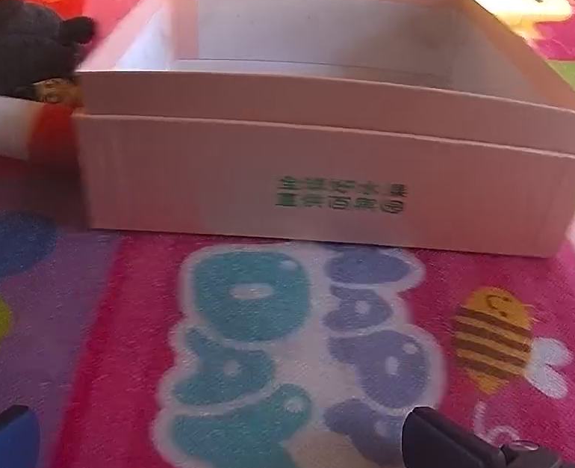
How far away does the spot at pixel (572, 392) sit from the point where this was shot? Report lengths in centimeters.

17 cm.

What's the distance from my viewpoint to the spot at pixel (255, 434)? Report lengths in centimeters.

15 cm.

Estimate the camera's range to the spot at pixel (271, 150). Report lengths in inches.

8 in.

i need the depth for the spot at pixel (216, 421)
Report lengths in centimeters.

15 cm.

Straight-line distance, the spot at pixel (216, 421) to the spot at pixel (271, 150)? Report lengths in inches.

4 in.

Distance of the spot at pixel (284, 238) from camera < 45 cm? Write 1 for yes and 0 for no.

1

